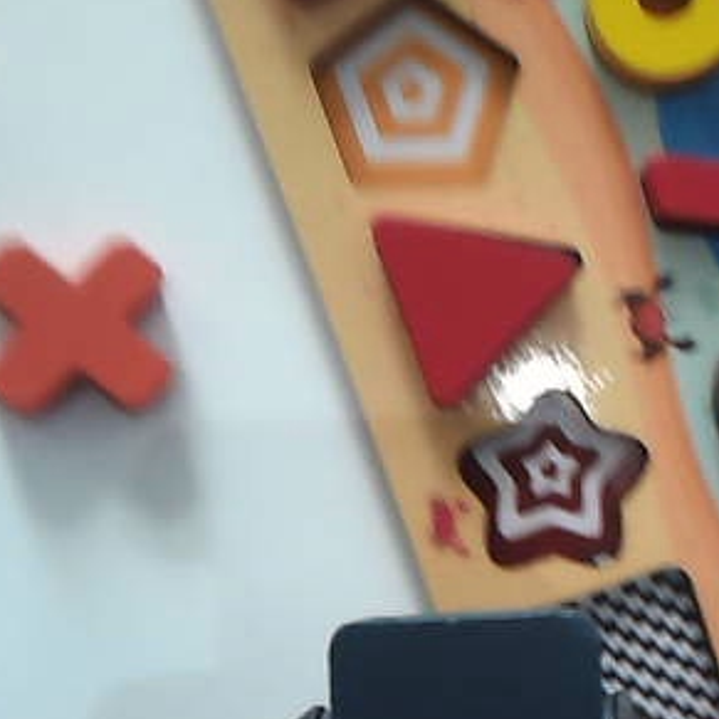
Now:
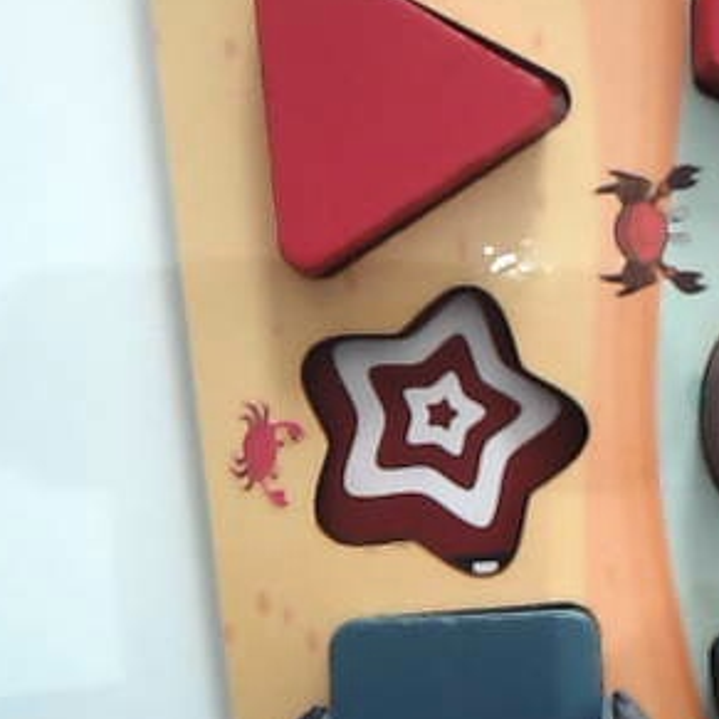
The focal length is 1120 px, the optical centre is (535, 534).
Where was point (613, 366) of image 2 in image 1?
[653, 410]
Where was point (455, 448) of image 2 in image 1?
[564, 490]
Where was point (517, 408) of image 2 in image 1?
[597, 454]
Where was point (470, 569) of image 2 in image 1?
[593, 564]
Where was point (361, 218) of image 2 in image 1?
[477, 366]
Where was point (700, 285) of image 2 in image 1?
[694, 344]
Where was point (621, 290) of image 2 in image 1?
[644, 361]
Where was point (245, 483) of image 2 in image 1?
[440, 546]
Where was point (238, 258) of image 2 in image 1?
[404, 410]
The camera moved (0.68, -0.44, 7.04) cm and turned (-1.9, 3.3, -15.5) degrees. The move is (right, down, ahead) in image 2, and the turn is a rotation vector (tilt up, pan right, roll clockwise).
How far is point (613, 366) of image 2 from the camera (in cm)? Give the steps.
Match in image 1: (653, 410)
Lens distortion: small
Corrected for the turn = (653, 410) rotated by (1.9, -3.3, 15.5) degrees = (623, 401)
Shift in y = 401 − 366 = 35 px
Pixels from centre = 401 − 534 = -133 px
Depth = (focal length × move down − pixels from centre × move ahead) ÷ shift = (1120 × (-0.44) − (-133) × 7.04) ÷ 35 = (-492.8 − (-936.32)) ÷ 35 = 443.52 ÷ 35 = 12.7 cm
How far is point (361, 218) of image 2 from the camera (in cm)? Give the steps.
Match in image 1: (477, 366)
Lens distortion: small
Corrected for the turn = (477, 366) rotated by (1.9, -3.3, 15.5) degrees = (465, 309)
Shift in x = 465 − 361 = 104 px
Pixels from centre = 465 − 535 = -70 px
Depth = (focal length × move right − pixels from centre × move ahead) ÷ shift = (1120 × 0.68 − (-70) × 7.04) ÷ 104 = (761.6 − (-492.8)) ÷ 104 = 1254.4 ÷ 104 = 12.1 cm
